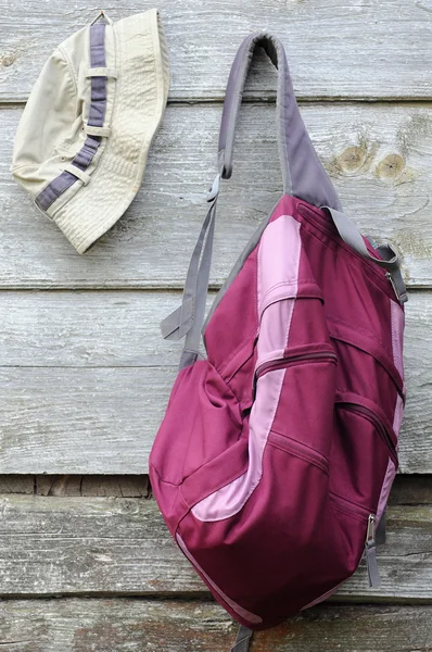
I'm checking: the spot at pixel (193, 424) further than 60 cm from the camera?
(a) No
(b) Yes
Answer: b
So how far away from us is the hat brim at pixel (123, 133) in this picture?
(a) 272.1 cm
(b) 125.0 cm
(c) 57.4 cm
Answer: b
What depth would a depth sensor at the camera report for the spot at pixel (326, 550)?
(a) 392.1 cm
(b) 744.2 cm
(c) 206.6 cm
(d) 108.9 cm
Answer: d
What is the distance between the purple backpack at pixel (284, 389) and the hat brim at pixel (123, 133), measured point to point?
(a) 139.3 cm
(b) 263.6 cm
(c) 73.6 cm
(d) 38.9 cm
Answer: d
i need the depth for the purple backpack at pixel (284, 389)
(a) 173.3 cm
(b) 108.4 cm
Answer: b
